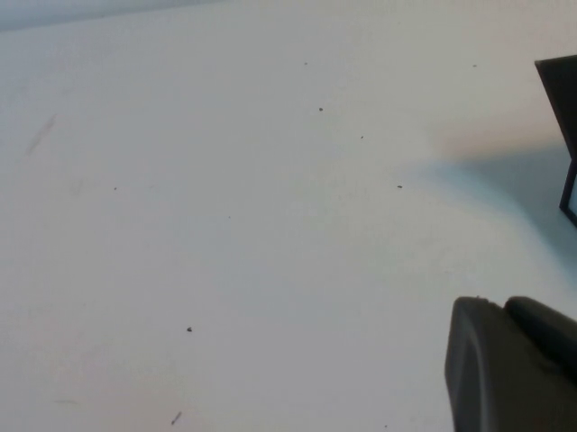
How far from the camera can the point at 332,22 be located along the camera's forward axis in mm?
614

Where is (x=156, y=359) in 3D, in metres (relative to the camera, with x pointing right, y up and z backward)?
(-0.073, -0.078, -0.311)

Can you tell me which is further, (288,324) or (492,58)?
(492,58)

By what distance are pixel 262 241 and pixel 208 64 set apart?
0.943 ft

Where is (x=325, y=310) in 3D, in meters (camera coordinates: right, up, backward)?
(0.023, -0.051, -0.318)

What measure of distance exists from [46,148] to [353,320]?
0.344m

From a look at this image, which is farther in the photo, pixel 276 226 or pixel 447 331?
pixel 276 226

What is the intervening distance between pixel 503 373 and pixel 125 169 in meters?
0.417

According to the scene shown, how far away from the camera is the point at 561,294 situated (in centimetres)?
30.0

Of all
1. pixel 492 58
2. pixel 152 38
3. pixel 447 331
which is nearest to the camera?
pixel 447 331

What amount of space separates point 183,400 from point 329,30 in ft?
1.471

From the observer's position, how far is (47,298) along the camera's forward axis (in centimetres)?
36.1

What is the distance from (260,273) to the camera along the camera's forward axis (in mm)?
348

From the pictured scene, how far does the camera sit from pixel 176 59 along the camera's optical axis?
603 millimetres

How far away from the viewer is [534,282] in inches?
12.19

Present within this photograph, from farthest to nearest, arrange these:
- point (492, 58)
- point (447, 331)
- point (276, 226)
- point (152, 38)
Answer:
point (152, 38) → point (492, 58) → point (276, 226) → point (447, 331)

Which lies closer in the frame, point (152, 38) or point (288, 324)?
point (288, 324)

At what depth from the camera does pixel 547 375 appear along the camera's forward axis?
0.081 metres

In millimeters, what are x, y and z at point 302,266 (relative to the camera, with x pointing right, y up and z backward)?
(11, -28, -346)

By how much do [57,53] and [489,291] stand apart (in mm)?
582

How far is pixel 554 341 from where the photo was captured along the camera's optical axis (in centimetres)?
9.1

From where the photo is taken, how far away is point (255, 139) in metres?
0.463

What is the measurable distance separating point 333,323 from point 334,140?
18.4cm
